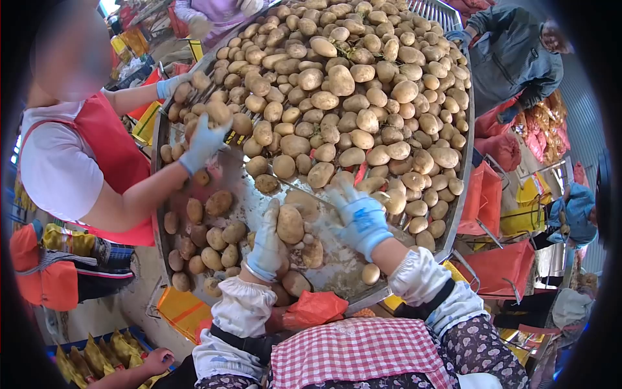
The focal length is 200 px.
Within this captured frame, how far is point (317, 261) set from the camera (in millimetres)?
430

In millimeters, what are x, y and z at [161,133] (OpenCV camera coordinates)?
(-478, -214, 491)

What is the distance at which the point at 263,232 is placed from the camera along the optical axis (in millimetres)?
321

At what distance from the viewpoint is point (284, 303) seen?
418mm

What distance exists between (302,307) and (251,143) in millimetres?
389

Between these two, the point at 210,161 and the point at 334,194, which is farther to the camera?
the point at 210,161

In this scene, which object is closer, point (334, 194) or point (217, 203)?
point (334, 194)

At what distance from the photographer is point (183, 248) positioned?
16.51 inches

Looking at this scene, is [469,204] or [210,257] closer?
[210,257]

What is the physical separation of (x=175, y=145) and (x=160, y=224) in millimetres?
230

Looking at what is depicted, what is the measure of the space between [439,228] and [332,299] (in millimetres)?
330

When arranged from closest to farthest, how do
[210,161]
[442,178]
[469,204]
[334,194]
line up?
[334,194]
[442,178]
[210,161]
[469,204]

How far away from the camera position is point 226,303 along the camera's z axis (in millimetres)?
283

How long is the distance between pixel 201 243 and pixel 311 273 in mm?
289

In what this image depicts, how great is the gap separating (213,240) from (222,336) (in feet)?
0.788

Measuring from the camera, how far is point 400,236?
0.467 m

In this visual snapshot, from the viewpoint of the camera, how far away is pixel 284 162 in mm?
454

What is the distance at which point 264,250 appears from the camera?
1.042 feet

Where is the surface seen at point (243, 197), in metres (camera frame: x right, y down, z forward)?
(-0.167, -0.007, 0.497)

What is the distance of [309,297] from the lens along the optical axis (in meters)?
0.350

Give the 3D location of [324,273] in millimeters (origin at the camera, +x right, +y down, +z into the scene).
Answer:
(40, 180, 462)

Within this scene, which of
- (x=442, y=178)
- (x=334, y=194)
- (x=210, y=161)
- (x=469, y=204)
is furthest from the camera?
(x=469, y=204)

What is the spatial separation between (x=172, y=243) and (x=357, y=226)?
49.6 centimetres
